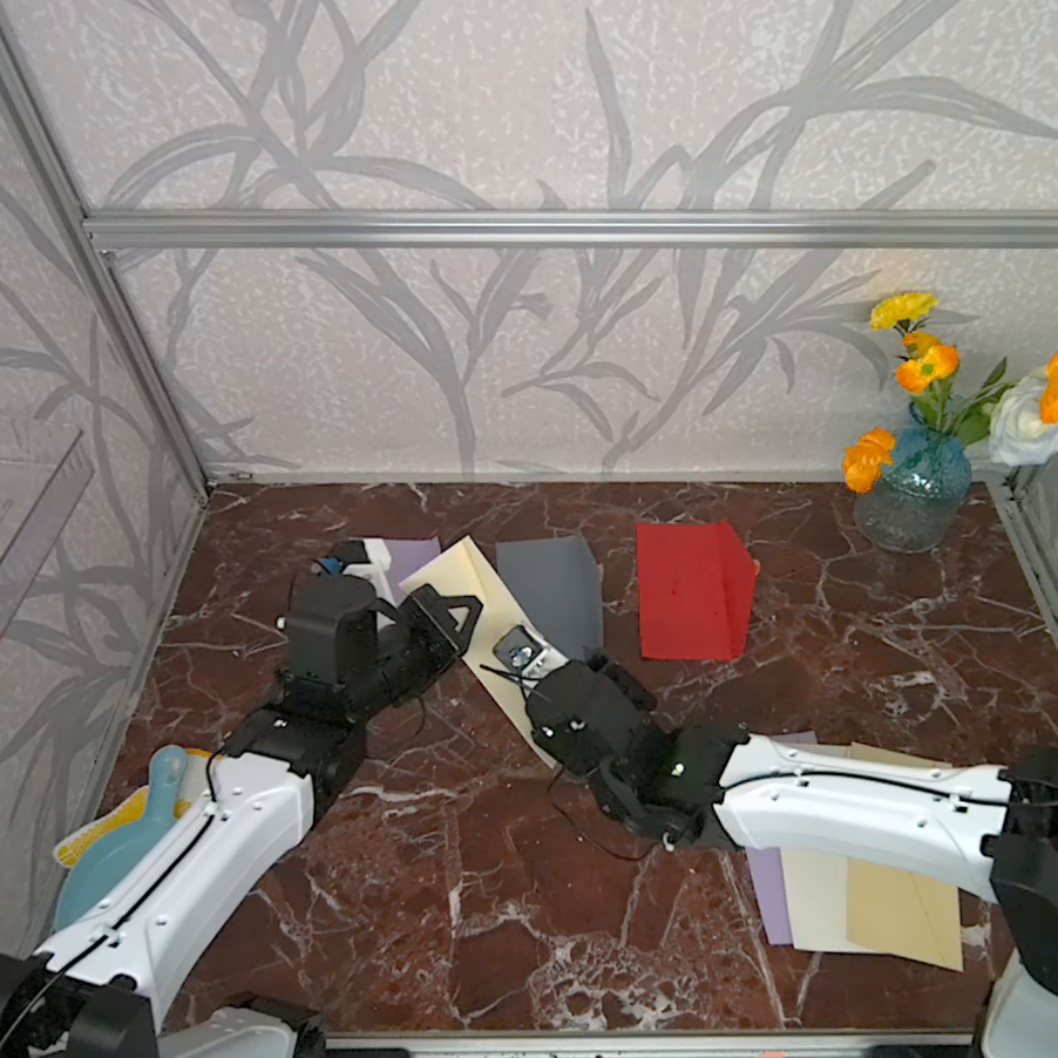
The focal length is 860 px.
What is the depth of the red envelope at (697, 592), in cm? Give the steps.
True span: about 14.7 cm
Edges: (639, 595), (755, 589)
Span in pixels = sqrt((755 - 639)^2 + (595 - 589)^2) = 116 px
Depth = focal length * true span / span in pixels = 860 * 14.7 / 116 = 109.0 cm
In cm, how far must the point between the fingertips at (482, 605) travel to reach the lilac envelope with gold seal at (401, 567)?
8.7
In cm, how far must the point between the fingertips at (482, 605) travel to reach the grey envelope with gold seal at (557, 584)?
30.2
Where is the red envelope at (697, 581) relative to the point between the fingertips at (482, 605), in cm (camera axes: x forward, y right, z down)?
29.8, 24.8, -1.4
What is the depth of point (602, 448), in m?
1.240
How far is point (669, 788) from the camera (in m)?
0.602
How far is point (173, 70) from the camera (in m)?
0.850
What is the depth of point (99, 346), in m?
1.034
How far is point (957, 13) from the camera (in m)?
0.821
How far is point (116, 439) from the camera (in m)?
1.070
